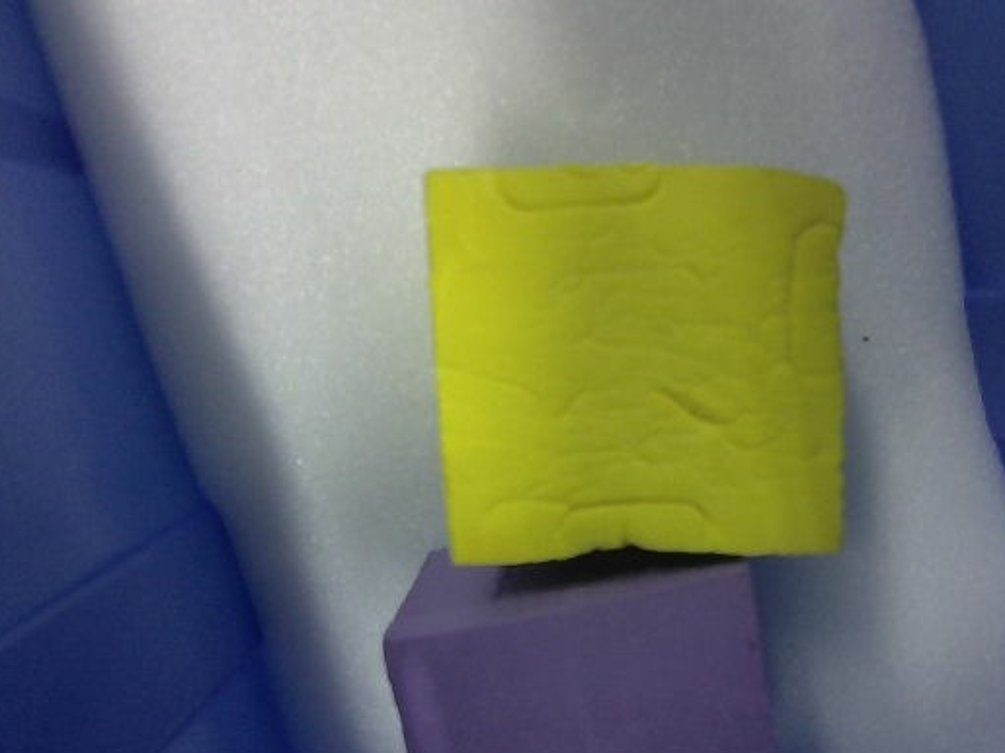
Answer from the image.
Set the gripper width for the yellow block seen at (639, 361): how wide is it? Tell me briefly. -> The yellow block seen at (639, 361) has a width of 6.0 centimeters.
What's the range from the camera to the purple block seen at (590, 752)? Tell me briefly. -> The purple block seen at (590, 752) is at a depth of 13.8 centimeters.
